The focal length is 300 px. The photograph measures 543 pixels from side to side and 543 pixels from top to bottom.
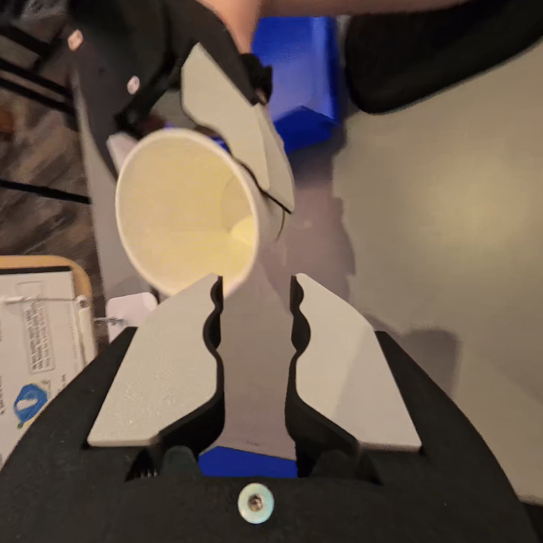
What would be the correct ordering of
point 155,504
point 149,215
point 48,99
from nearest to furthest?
point 155,504 < point 149,215 < point 48,99

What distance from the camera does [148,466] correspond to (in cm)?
5.9

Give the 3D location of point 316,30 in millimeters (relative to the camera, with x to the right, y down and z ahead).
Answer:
(46, -246, 331)

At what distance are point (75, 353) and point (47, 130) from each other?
252.7 cm

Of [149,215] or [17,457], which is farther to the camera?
[149,215]

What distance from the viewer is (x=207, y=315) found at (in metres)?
0.10

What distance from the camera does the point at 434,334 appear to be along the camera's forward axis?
32.1cm

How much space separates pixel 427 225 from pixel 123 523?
352 mm

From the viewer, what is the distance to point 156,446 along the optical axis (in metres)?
0.06

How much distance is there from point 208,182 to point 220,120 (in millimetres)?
38

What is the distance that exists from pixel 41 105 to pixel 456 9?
2.87 metres

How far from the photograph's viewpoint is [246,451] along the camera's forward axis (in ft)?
1.42

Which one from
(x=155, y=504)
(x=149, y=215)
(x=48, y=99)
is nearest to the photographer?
(x=155, y=504)

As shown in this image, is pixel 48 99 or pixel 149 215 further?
pixel 48 99

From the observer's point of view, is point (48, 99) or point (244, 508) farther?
point (48, 99)

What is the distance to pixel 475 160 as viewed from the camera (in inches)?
12.18

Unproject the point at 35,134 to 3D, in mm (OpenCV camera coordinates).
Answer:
(-1814, -1033, 2297)

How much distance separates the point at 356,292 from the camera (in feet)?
1.19

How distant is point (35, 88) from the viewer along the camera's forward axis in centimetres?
227.8

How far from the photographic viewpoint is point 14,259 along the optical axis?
0.39 meters

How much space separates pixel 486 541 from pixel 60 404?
87 mm

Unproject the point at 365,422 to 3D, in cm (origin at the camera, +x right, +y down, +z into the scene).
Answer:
(2.1, 3.5, 6.5)

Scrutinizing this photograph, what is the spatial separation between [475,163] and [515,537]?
33.9 centimetres
